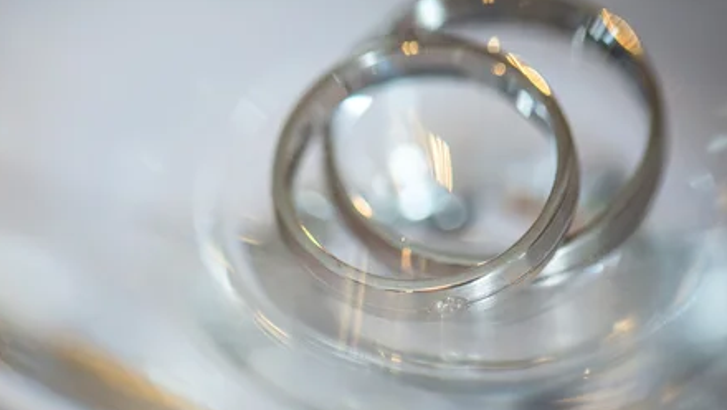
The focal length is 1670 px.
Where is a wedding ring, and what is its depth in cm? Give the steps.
Pixel: (574, 27)
Opposite edges: (432, 268), (600, 7)
Span in the image = √((600 - 432)² + (268 - 7)²) = 310 px
Physical span ≈ 2.0 cm
Depth = focal length · physical span / span in the image = 1670 · 2.0 / 310 = 10.8 cm
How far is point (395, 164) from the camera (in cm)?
11.4
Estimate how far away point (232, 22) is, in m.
0.116
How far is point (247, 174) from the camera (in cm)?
11.0
